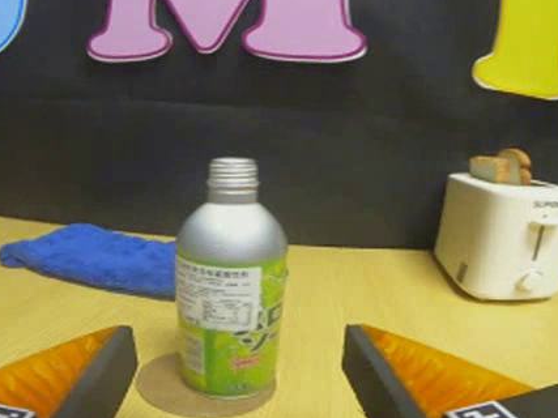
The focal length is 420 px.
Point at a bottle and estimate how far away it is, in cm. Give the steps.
Location: (229, 247)
Endpoints: (175, 277), (285, 277)
Size in the image = 285 − 175 = 110 px
Real size ≈ 6.7 cm
Distance from the camera = focal length × real size / size in the image = 420 × 6.7 / 110 = 25.6 cm
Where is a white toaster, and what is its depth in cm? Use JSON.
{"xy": [507, 234], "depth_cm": 40.2}
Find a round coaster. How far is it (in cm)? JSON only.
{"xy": [160, 384], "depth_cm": 27.7}
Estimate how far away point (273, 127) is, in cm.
59.1
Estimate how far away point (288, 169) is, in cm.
61.1
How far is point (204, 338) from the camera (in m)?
0.251
